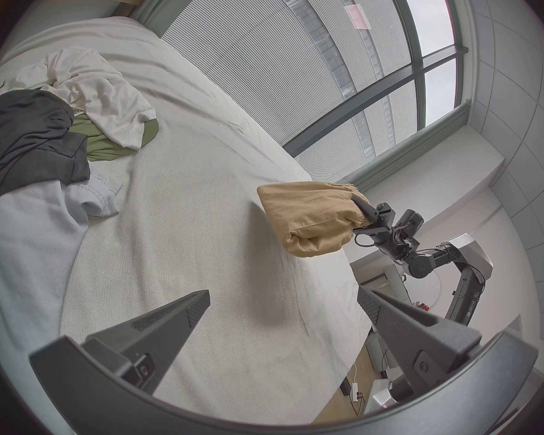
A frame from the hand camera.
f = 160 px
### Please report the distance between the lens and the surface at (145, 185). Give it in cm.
Looks like 21.2 cm.

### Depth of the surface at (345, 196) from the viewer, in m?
0.316 m from the camera.

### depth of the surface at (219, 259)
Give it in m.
Around 0.270 m.

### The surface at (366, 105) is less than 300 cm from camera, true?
yes

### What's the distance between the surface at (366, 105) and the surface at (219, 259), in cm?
roughly 159.4 cm

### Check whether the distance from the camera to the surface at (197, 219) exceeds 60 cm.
no

